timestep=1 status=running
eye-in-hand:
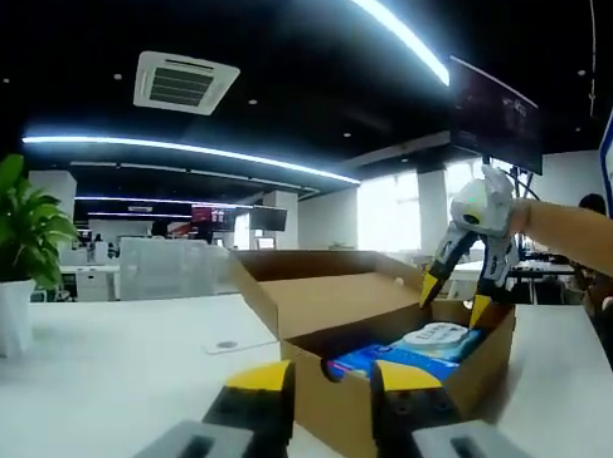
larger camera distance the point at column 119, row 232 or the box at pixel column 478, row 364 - the point at column 119, row 232
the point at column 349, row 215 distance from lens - 18 feet
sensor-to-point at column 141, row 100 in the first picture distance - 7 feet
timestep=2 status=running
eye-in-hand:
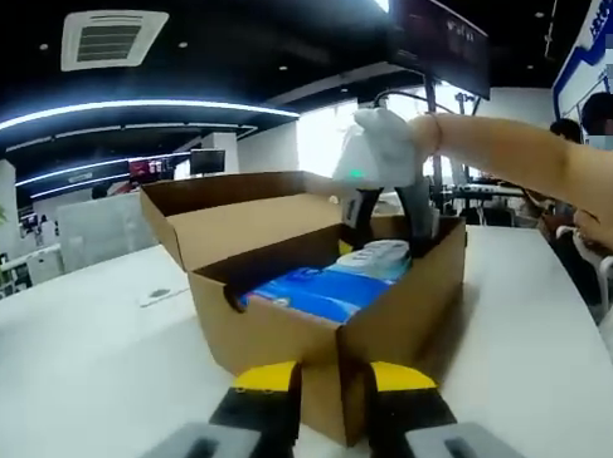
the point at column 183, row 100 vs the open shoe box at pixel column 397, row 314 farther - the point at column 183, row 100
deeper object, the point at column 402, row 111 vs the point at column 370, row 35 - the point at column 402, row 111
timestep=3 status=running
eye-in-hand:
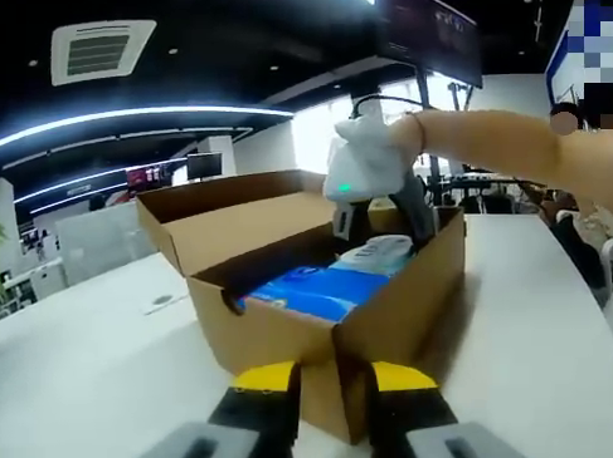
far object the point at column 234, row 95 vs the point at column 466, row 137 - the point at column 234, row 95
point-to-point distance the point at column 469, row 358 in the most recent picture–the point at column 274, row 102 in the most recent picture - 17 feet
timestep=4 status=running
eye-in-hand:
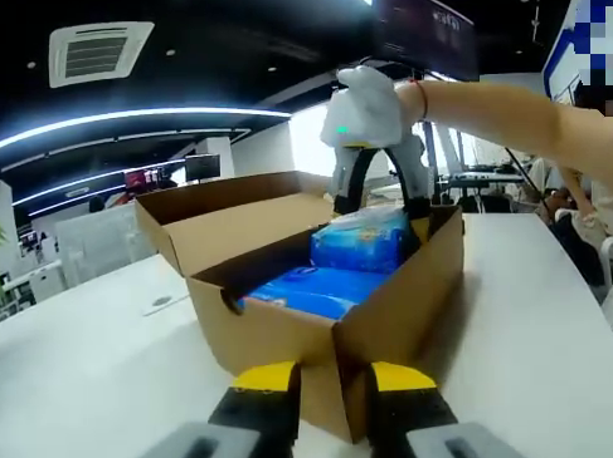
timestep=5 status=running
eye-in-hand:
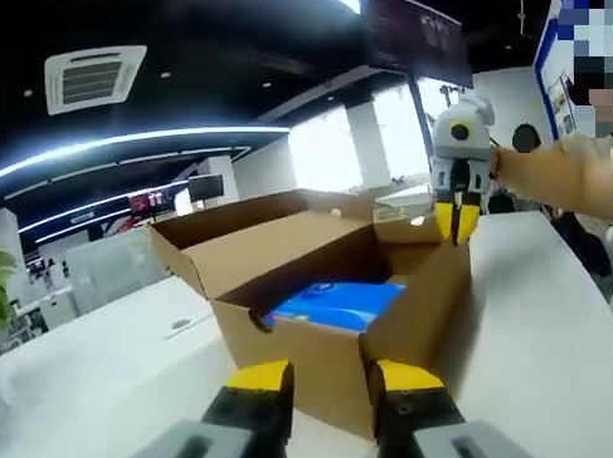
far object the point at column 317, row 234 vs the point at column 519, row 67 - the point at column 519, row 67
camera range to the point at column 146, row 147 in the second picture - 17 feet
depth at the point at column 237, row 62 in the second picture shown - 10 feet
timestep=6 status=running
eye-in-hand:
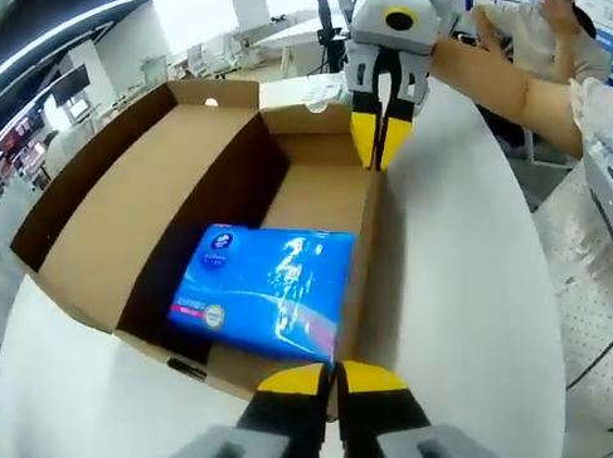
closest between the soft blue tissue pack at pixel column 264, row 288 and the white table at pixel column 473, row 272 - the soft blue tissue pack
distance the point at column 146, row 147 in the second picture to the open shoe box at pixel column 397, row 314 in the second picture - 22 feet
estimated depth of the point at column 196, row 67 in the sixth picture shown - 11 feet
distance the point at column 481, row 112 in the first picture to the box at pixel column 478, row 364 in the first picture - 3 feet
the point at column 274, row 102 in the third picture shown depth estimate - 16 feet
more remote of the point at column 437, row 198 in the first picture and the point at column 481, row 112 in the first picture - the point at column 437, row 198 in the first picture
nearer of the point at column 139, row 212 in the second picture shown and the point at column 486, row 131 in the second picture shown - the point at column 486, row 131 in the second picture shown
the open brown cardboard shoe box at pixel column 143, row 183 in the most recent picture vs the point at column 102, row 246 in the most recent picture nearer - the point at column 102, row 246 in the most recent picture
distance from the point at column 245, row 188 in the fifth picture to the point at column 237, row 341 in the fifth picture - 22 feet
